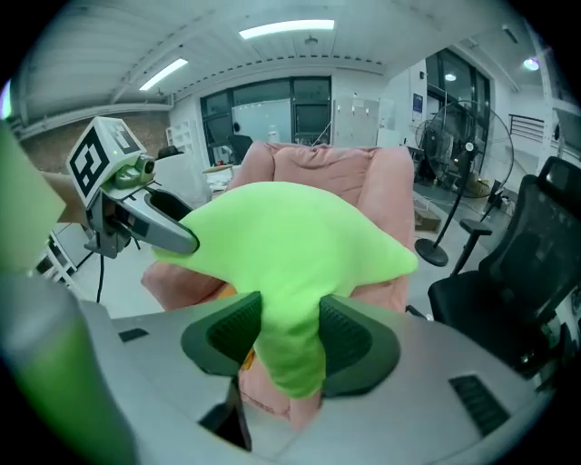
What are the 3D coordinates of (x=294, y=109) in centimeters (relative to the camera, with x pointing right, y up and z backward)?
(2.8, 283.2, -266.4)

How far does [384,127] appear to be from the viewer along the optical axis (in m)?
2.13

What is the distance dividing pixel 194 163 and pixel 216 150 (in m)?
3.45

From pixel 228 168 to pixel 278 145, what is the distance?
1135mm

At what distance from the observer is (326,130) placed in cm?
282.3

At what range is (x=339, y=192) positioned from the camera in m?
0.45

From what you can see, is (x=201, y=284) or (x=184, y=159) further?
(x=184, y=159)

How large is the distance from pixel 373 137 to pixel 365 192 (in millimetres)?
2883

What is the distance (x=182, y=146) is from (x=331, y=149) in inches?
172.75

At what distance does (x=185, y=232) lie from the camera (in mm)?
123

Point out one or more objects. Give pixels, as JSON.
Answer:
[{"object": "green star pillow", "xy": [290, 264]}]

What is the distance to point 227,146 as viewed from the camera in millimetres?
3325

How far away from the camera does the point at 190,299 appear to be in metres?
0.33

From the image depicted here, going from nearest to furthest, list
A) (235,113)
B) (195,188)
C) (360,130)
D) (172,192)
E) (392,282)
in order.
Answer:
1. (392,282)
2. (172,192)
3. (195,188)
4. (360,130)
5. (235,113)

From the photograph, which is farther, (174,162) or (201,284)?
(174,162)

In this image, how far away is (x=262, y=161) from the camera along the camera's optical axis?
527 mm

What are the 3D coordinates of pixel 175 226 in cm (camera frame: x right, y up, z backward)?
(-12.4, 0.2, -11.9)

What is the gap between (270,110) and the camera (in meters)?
2.73
